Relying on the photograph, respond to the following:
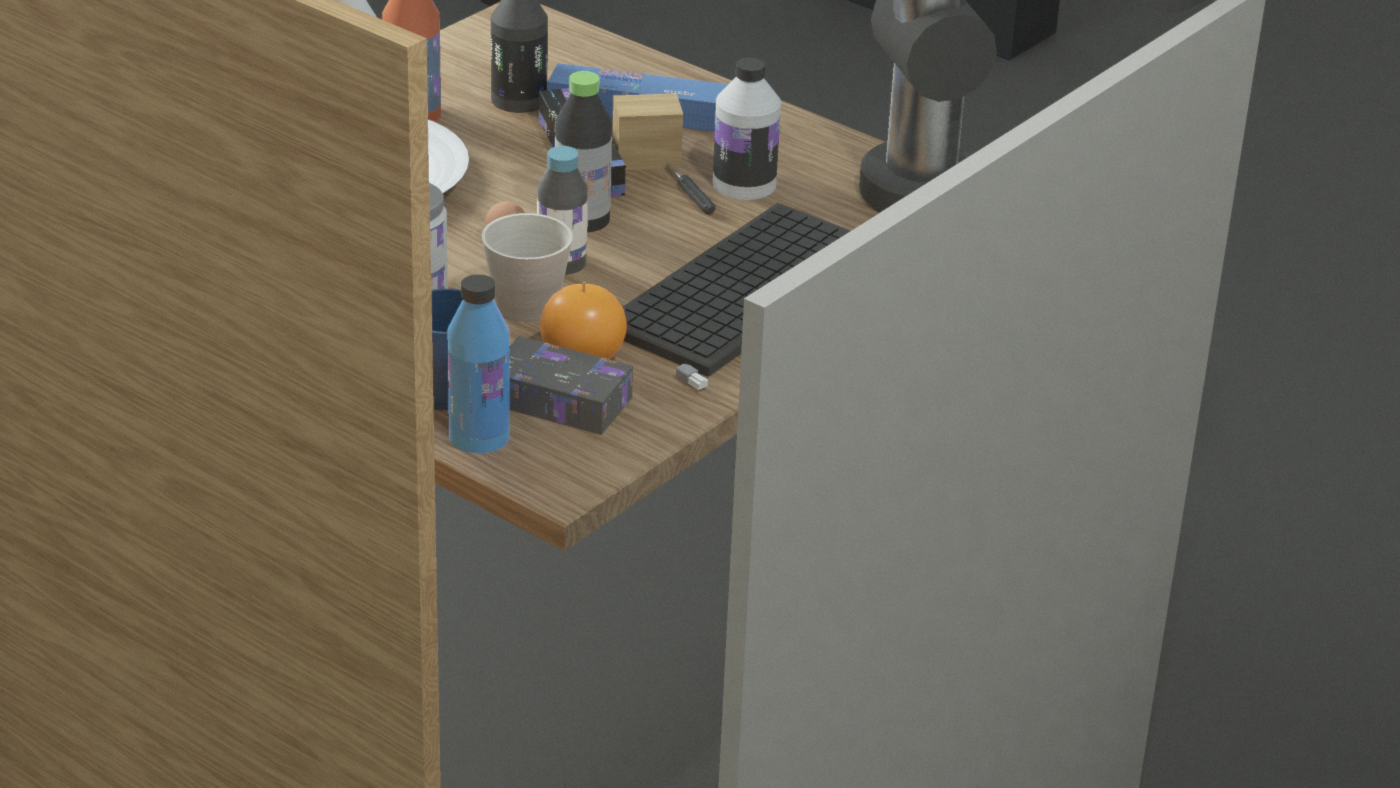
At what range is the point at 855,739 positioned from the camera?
2.619 m

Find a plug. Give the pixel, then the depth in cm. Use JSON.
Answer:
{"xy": [690, 377], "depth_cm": 266.8}

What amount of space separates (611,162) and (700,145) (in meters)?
0.152

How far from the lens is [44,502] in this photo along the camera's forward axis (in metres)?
2.650

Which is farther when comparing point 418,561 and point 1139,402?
point 1139,402

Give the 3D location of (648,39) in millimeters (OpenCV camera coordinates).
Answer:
(-90, -620, 4956)

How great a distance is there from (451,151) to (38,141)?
26.40 inches

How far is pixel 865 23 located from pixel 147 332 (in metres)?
2.795

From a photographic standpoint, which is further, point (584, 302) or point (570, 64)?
point (570, 64)

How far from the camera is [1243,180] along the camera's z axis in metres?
4.608

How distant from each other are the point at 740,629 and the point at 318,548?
1.190 ft

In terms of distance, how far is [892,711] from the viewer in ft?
8.729

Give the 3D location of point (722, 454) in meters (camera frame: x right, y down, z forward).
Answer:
(0.031, 0.083, 3.901)

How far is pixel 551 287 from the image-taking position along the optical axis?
8.992 feet

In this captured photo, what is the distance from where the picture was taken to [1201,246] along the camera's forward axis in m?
2.827

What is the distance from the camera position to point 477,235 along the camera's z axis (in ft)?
9.495

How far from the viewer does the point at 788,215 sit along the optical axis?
114.85 inches

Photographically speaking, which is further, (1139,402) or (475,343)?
(1139,402)
